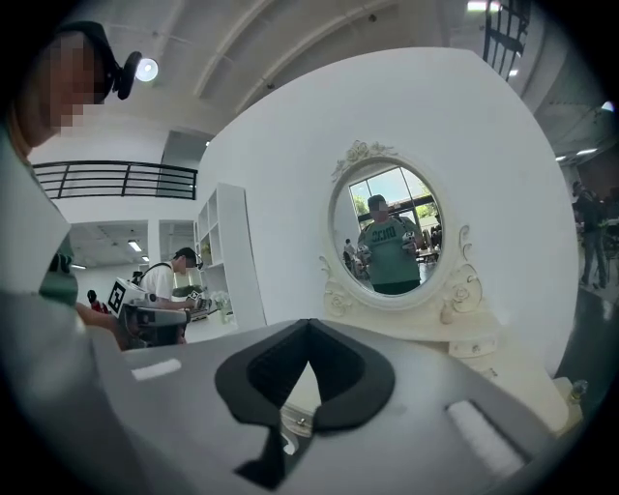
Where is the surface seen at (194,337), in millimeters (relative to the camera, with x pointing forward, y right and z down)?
(851, -891, 702)

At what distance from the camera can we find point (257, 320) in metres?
1.056

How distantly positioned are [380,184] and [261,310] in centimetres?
117.6

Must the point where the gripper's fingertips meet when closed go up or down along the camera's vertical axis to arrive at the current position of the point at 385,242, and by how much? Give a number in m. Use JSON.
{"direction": "up", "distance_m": 0.074}

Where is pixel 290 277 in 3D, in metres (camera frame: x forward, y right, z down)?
(0.869, -0.117, 0.185)

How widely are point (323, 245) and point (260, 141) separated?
1041mm

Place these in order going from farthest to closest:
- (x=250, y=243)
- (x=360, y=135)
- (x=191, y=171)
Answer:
(x=191, y=171) → (x=250, y=243) → (x=360, y=135)

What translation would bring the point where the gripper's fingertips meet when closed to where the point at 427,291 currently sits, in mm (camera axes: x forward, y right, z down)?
(323, 425, 104)

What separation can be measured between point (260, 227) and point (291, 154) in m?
0.552

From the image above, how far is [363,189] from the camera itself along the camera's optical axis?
1.914 ft

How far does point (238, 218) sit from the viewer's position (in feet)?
3.626

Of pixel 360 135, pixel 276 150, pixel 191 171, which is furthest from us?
pixel 191 171

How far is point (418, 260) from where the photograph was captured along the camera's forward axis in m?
0.474

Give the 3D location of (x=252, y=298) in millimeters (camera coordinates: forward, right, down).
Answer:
(1067, -446, 398)

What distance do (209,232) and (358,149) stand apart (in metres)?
1.240

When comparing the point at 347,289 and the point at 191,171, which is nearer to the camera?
the point at 347,289

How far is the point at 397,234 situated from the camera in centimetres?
51.9

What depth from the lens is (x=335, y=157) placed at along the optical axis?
2.043 feet

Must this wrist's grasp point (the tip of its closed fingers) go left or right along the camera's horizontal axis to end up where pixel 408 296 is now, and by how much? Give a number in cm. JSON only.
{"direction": "right", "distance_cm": 37.6}

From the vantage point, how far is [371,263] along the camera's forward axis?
58.7cm

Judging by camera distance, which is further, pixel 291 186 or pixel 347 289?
pixel 291 186

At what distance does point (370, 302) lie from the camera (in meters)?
0.558

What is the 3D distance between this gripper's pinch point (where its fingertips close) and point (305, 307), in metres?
0.766

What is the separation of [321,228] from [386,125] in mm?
541

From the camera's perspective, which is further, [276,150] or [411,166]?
[276,150]

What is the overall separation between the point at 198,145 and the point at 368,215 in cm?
508.1

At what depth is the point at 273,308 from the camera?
1021mm
